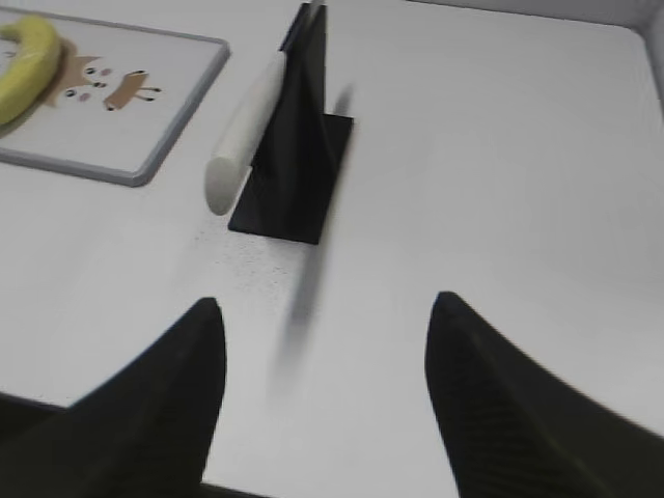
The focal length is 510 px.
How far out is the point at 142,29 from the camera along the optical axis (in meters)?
0.59

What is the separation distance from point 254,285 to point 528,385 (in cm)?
32.4

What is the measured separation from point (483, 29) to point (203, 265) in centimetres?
43.5

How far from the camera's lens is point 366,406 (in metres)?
0.34

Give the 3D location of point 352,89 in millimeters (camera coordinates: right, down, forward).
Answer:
(19, -148, 538)

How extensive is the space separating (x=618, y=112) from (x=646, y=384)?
0.29 metres

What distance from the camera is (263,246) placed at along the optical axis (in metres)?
0.41

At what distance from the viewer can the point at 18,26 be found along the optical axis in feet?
1.81

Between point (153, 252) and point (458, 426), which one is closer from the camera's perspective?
point (458, 426)

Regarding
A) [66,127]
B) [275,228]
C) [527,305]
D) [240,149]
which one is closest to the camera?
[240,149]

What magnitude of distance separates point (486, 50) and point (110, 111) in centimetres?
40.9

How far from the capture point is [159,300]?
38.4 centimetres

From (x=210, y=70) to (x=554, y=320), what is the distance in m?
0.41

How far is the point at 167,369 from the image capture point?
87 millimetres

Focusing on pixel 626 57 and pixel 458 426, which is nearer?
pixel 458 426

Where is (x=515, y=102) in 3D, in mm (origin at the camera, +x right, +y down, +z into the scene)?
(186, -131, 526)

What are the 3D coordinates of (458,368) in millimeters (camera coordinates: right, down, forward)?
(25, 28, 103)

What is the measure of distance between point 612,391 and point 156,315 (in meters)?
0.32

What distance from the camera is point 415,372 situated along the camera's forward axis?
1.153ft

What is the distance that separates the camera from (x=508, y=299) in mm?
387

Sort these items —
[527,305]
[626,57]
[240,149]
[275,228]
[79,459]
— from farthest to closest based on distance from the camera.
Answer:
1. [626,57]
2. [275,228]
3. [527,305]
4. [240,149]
5. [79,459]

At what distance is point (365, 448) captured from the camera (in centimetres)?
32.2
